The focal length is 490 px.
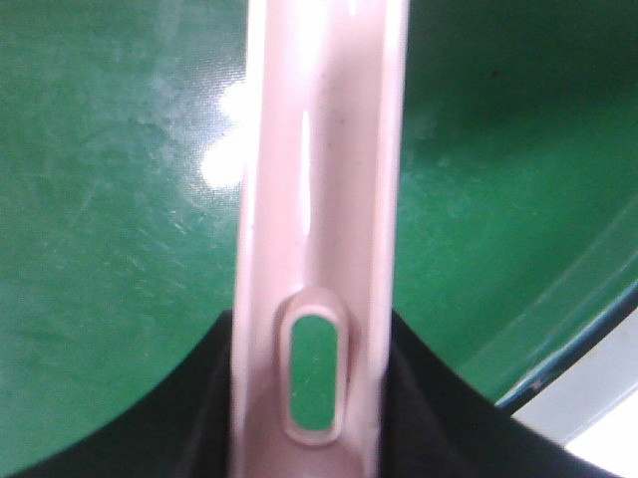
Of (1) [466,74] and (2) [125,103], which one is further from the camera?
(2) [125,103]

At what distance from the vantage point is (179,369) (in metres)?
0.087

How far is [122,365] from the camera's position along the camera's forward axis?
0.280m

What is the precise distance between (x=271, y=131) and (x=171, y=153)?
11.9 centimetres

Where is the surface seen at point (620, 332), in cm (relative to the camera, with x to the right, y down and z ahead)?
(12.9, 4.7, 20.3)

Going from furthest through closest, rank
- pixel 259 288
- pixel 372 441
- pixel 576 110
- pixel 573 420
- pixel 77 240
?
pixel 77 240
pixel 573 420
pixel 576 110
pixel 259 288
pixel 372 441

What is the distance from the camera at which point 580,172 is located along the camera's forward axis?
0.191m

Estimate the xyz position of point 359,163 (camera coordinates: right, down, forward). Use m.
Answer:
(0.012, -0.012, 0.110)

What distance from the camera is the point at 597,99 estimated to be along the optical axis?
0.179 meters

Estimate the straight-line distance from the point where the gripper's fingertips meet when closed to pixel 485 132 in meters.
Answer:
0.117

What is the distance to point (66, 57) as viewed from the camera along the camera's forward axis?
0.206 m

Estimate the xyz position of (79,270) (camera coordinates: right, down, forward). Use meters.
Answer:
(-0.116, 0.027, 0.255)

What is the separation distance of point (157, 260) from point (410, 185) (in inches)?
5.04

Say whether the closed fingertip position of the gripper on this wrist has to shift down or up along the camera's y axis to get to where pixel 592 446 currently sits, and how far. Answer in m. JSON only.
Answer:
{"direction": "down", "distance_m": 0.063}

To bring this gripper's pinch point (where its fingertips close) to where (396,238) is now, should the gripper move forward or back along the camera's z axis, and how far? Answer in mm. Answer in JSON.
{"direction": "forward", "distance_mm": 96}

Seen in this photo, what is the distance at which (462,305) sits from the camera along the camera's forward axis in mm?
225

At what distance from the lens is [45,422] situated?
31.4cm

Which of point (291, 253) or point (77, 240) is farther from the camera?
point (77, 240)

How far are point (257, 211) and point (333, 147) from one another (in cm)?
2.4

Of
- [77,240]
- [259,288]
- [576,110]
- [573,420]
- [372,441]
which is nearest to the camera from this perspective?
[372,441]

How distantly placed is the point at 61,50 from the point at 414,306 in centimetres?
18.9

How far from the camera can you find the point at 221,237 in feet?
0.761

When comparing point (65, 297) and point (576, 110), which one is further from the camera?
point (65, 297)

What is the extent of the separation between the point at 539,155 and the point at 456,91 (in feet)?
0.135

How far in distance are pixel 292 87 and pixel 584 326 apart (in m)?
0.179

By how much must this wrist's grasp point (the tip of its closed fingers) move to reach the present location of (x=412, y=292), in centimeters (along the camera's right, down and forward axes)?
(4.8, 0.4, 10.6)

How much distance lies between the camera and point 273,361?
9.0 cm
